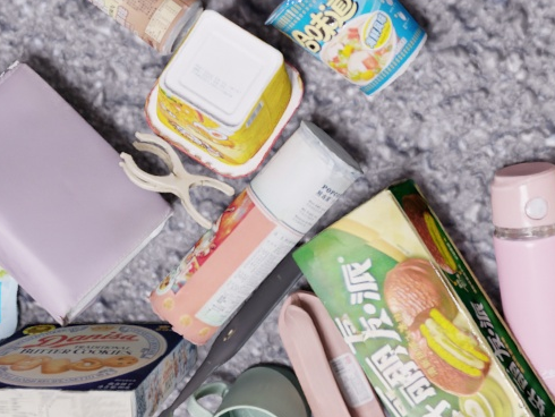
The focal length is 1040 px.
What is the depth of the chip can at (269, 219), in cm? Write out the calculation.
Edge pixels: (336, 141), (174, 328)
Actual span across the line of sight ~ 22.0 cm
Span in the image = sqrt((336 - 174)**2 + (328 - 141)**2) = 247 px
Depth = focal length * actual span / span in the image = 1040 * 22.0 / 247 = 92.6 cm
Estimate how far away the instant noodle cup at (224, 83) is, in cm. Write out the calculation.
Edge pixels: (260, 39), (188, 155)
Actual span across the line of sight ~ 11.4 cm
Span in the image = sqrt((260 - 188)**2 + (155 - 39)**2) = 137 px
Depth = focal length * actual span / span in the image = 1040 * 11.4 / 137 = 86.5 cm
